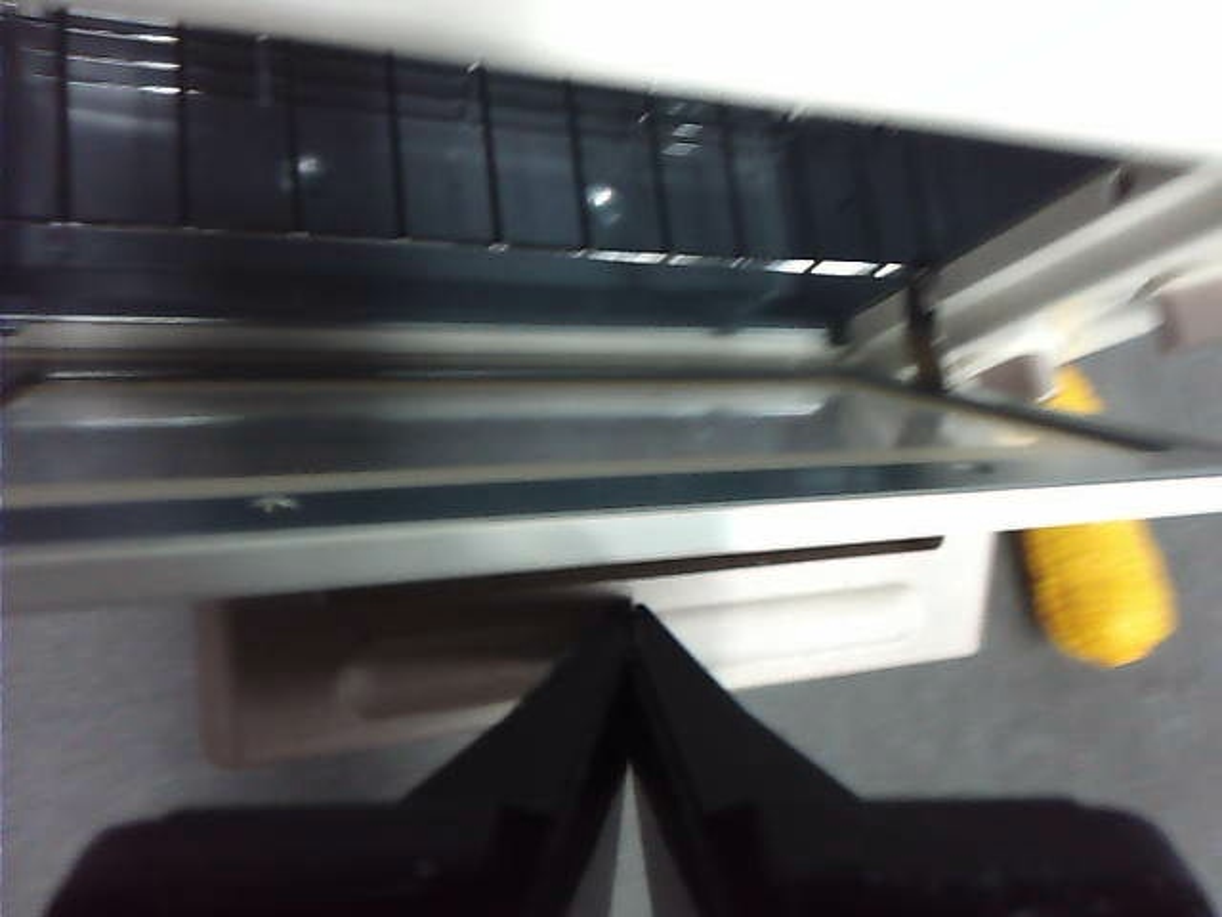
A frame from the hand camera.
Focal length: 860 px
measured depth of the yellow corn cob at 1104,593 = 14 in
